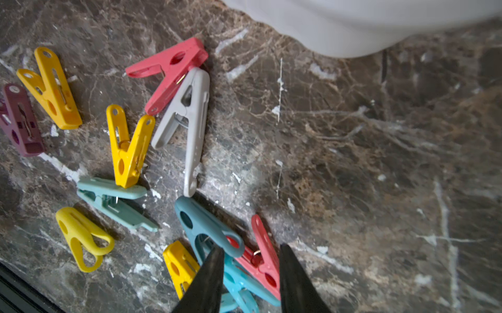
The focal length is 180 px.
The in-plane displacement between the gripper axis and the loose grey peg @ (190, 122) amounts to 3.8 cm left and 5.6 cm up.
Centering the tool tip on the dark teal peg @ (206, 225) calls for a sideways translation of 3.0 cm left.
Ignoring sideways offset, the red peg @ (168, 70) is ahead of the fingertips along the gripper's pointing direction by 5.6 cm.
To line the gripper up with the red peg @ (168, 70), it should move 5.2 cm left and 8.3 cm up.
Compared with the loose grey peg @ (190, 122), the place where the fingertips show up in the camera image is lower.
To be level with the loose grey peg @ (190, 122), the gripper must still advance 4.3 cm.
